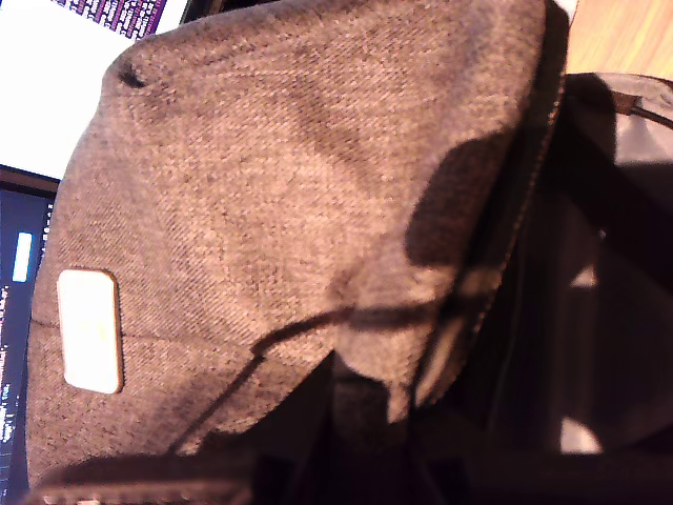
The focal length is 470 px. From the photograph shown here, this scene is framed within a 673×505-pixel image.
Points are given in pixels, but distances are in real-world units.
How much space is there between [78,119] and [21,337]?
21.6 centimetres

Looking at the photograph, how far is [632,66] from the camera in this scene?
0.33 m

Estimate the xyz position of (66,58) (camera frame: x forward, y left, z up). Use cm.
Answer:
(44.0, 25.5, 18.4)

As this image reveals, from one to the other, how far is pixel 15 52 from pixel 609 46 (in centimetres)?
48.3

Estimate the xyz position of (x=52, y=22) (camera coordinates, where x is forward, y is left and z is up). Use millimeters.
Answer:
(420, 258, 208)

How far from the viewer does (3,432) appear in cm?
43.5

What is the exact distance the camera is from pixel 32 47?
16.54 inches

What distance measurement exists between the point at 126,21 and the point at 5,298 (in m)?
0.28

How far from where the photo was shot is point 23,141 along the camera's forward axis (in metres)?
0.45

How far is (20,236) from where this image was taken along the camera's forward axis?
0.46 meters

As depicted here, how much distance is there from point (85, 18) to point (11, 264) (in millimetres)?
238

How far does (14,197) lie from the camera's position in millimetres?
458

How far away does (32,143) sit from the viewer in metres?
0.46

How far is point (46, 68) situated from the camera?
435 mm

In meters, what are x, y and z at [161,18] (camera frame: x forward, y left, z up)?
(0.468, 0.178, 0.235)

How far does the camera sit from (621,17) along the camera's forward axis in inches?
13.18
